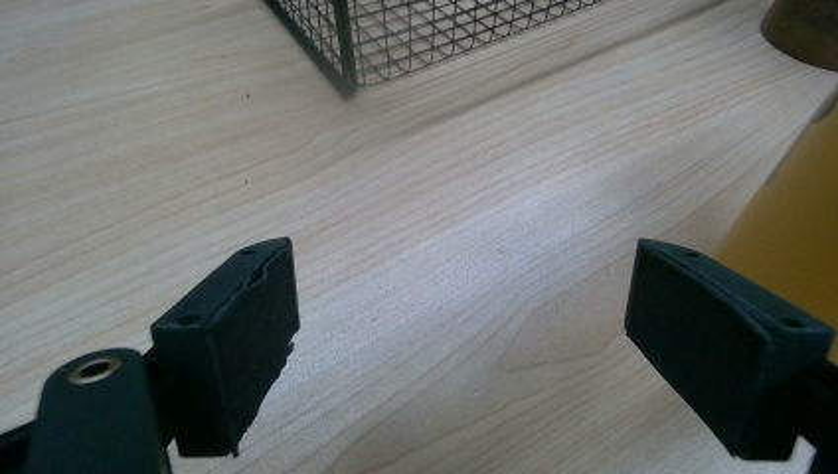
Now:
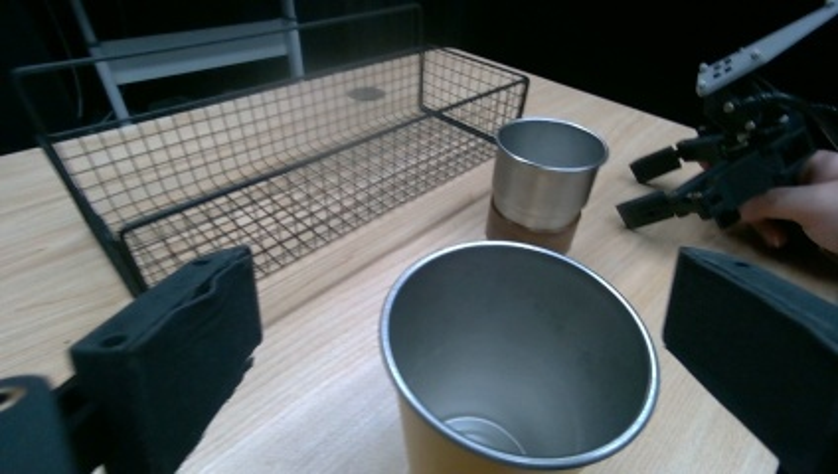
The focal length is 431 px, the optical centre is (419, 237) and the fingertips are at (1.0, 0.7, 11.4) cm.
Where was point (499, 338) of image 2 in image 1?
out of view
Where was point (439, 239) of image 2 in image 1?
[691, 34]
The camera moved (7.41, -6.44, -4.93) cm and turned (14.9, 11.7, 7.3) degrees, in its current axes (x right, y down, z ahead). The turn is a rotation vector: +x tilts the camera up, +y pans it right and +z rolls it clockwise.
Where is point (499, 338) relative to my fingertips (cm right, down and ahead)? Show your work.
Match in image 1: out of view, so can't triangulate
Depth: about 19.0 cm
Right of the camera = (x - centre x) * depth / focal length = (499 - 419) * 19.0 / 431 = 3.5 cm
Down from the camera = (y - centre y) * depth / focal length = (338 - 237) * 19.0 / 431 = 4.5 cm
Offset = (right, down, depth) - fingertips = (3.5, 4.5, 19.0) - (1.0, 0.7, 11.4) = (2.5, 3.8, 7.6) cm
Between the fingers? no
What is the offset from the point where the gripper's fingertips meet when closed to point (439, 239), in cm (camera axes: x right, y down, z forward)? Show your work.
Match in image 1: (691, 34)
Lens distortion: small
With the camera's turn undone = (691, 34) rotated by (-14.9, -11.7, -7.3) degrees = (548, 148)
Disparity in x = 548 - 439 = 109 px
Pixels from centre = 548 - 419 = 129 px
Depth = (focal length * move right - pixels from centre * move ahead) / disparity = (431 * 7.41 - 129 * (-4.93)) / 109 = (3193.71 - (-635.97)) / 109 = 3829.68 / 109 = 35.1 cm
Right of the camera = (x - centre x) * depth / focal length = (439 - 419) * 35.1 / 431 = 1.6 cm
Down from the camera = (y - centre y) * depth / focal length = (239 - 237) * 35.1 / 431 = 0.2 cm
Offset = (right, down, depth) - fingertips = (1.6, 0.2, 35.1) - (1.0, 0.7, 11.4) = (0.6, -0.5, 23.7) cm
Between the fingers? no
